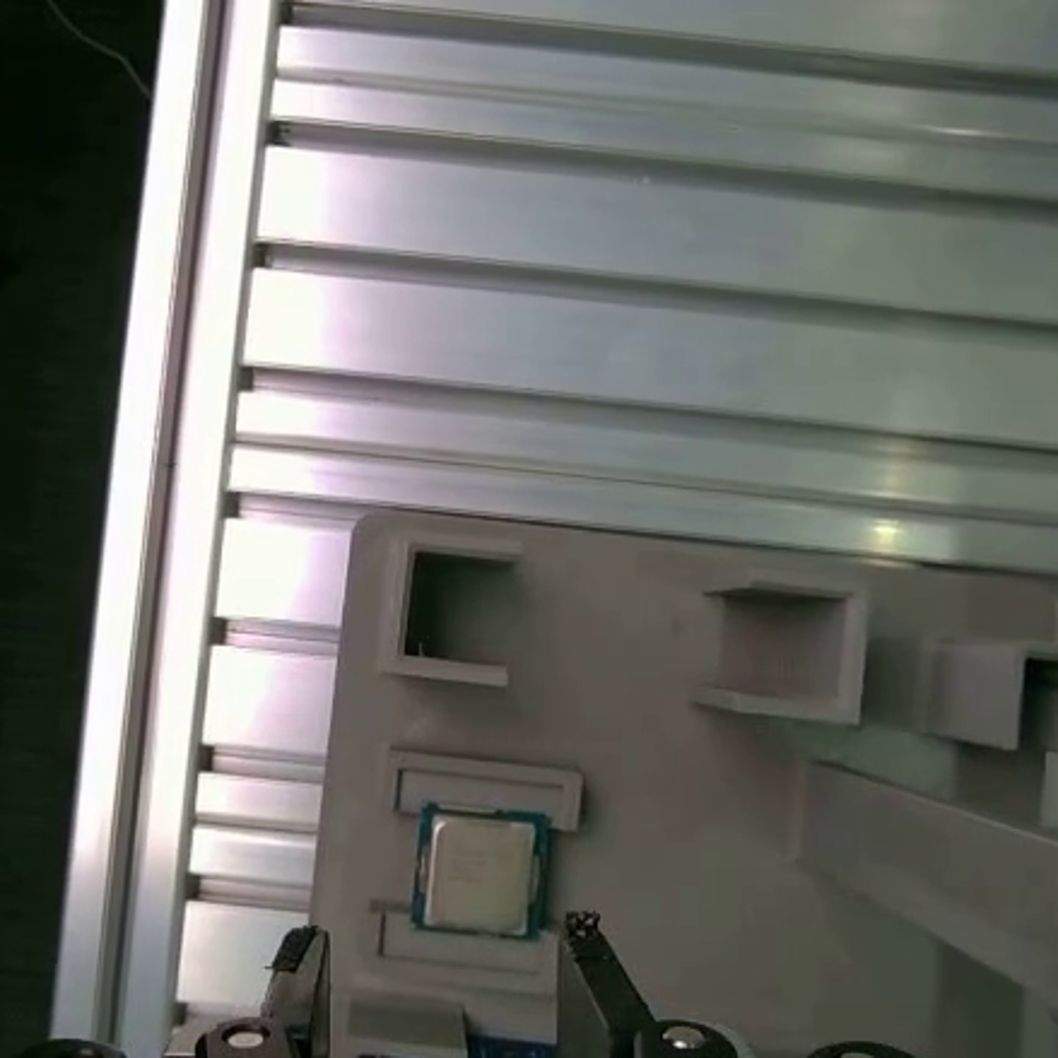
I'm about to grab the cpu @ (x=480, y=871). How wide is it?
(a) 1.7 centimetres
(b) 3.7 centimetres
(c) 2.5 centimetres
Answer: (b)
